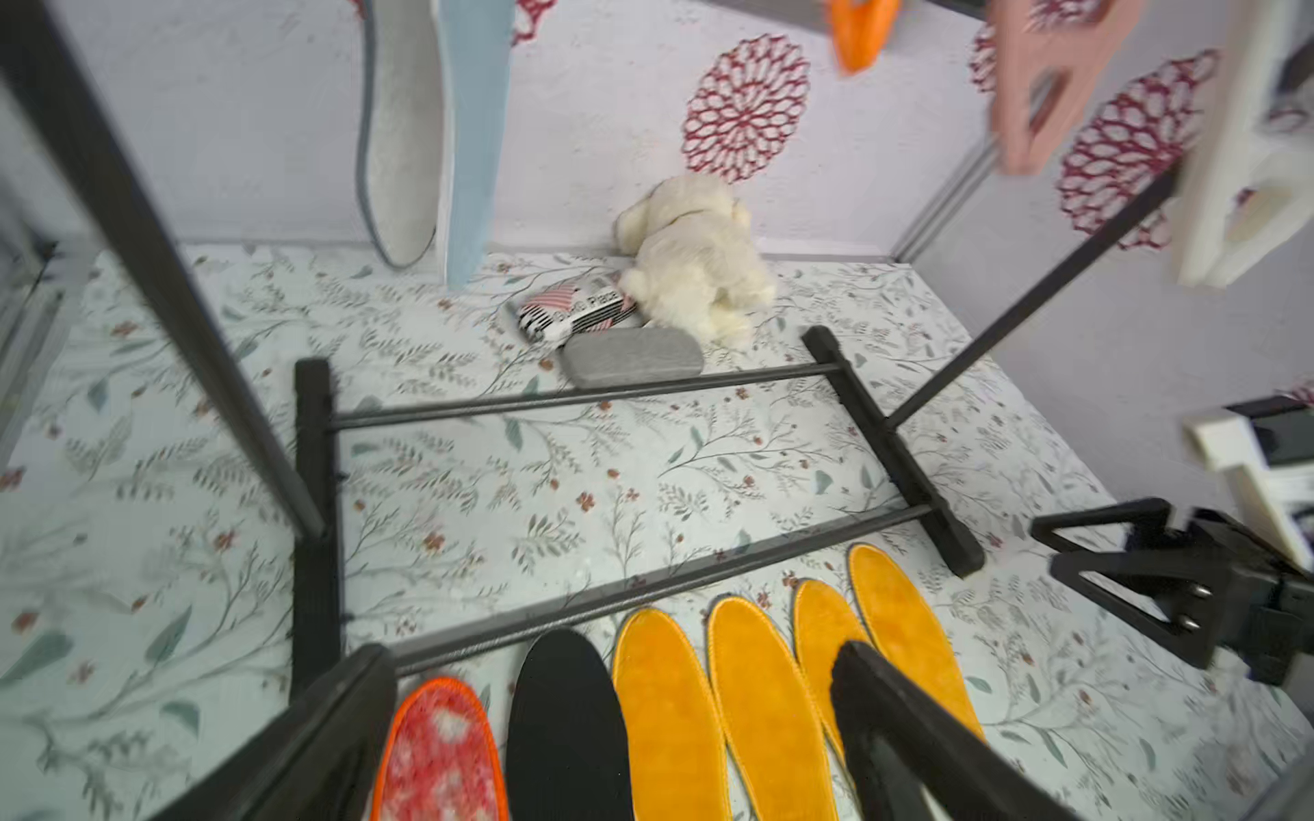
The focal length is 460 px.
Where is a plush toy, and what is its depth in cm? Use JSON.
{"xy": [700, 275], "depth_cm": 51.1}
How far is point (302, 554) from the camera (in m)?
0.309
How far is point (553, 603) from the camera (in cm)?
35.7
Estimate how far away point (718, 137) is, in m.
0.620
